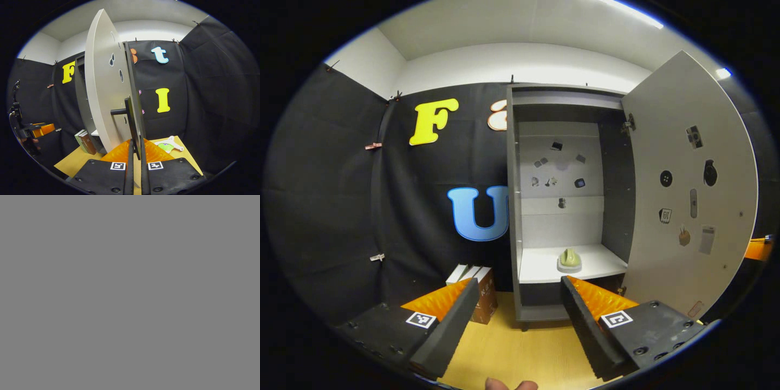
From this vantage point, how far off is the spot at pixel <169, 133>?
1.052m, roughly.

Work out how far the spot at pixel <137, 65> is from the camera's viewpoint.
That's 0.970m.

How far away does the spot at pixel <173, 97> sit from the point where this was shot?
1.005m from the camera.

